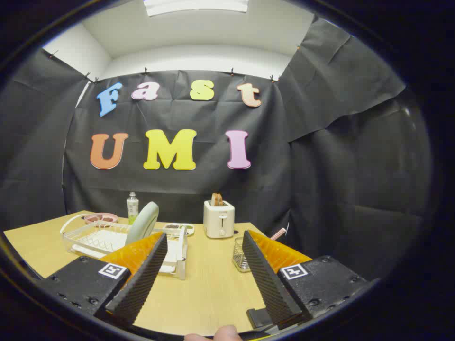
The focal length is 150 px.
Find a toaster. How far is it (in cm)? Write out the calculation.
Position in the image: (219, 214)
Opposite edges: (203, 219), (233, 219)
Span in the image = 233 - 203 = 30 px
Physical span ~ 13.4 cm
Depth = focal length * physical span / span in the image = 150 * 13.4 / 30 = 67.0 cm
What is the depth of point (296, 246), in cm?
80.1
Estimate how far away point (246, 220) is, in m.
1.003
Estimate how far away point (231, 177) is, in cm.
101.2
